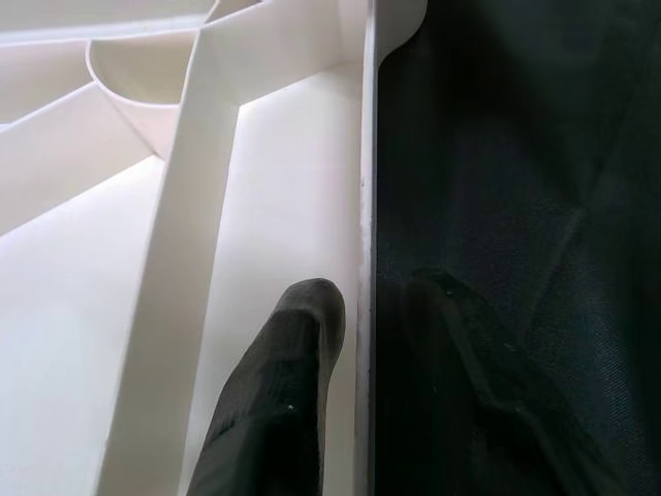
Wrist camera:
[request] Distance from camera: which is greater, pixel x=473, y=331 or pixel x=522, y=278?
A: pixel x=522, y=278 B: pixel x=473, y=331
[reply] A
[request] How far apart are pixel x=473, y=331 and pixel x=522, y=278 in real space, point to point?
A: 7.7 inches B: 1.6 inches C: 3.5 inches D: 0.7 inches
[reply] B
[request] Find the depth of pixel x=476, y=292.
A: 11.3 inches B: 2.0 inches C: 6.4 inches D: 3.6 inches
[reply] D
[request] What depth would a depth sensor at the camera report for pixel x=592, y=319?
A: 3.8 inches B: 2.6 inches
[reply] A
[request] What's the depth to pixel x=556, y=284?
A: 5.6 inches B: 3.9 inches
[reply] B
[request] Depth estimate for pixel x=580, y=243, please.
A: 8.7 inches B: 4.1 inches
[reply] B
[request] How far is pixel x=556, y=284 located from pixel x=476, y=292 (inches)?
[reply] 0.9 inches
